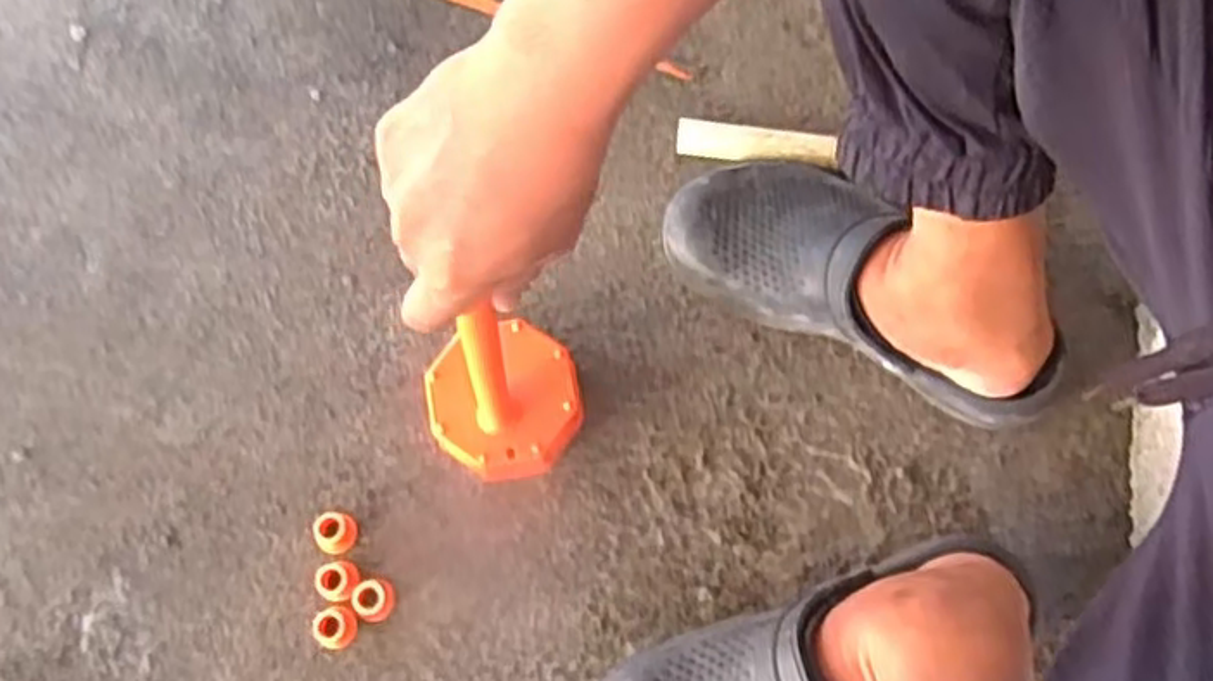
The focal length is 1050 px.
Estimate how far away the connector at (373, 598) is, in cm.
69.2
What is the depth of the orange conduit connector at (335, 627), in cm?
69.2
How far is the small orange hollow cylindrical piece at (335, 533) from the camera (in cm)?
71.1
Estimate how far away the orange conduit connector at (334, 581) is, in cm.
70.0
